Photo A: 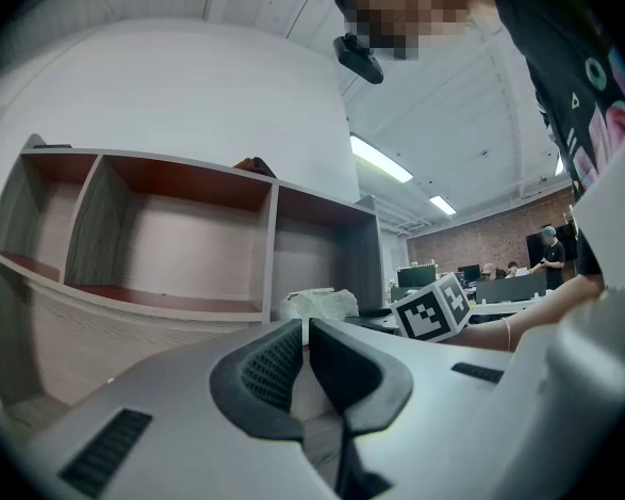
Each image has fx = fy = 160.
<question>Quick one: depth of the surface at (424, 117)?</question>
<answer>1.68 m</answer>
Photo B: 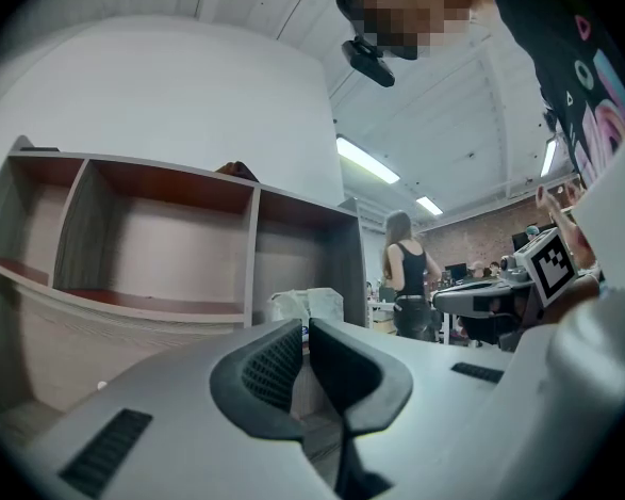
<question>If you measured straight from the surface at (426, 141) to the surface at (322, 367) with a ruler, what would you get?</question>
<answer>3.46 m</answer>
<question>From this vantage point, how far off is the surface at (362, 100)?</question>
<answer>1.60 m</answer>
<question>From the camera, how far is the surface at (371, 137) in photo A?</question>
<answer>2.18 m</answer>
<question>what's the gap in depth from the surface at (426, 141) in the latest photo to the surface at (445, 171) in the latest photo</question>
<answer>0.64 m</answer>
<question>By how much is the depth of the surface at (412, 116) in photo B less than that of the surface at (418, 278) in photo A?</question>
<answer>0.78 m</answer>
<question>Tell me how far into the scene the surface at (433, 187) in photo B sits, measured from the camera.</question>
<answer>3.36 m</answer>
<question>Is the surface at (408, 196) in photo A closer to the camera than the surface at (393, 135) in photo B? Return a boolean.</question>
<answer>false</answer>
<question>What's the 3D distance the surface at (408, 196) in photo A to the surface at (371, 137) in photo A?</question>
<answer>2.20 m</answer>
